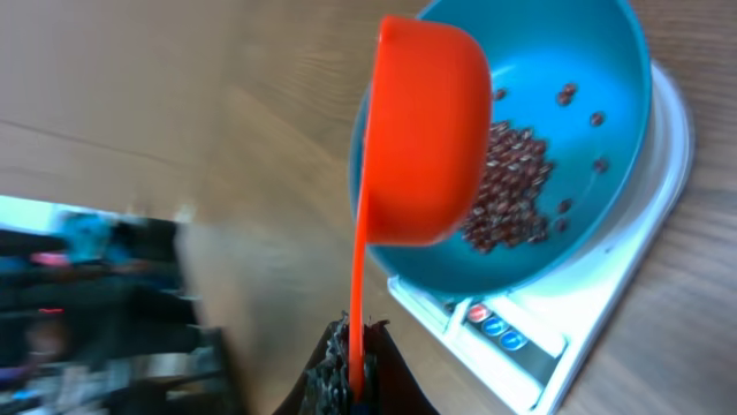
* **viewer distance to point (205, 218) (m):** 0.800
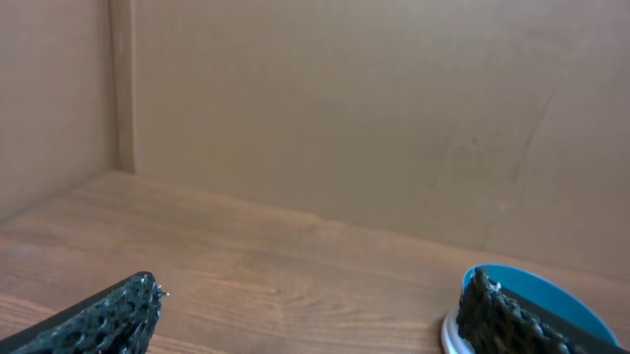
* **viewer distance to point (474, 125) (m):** 0.601
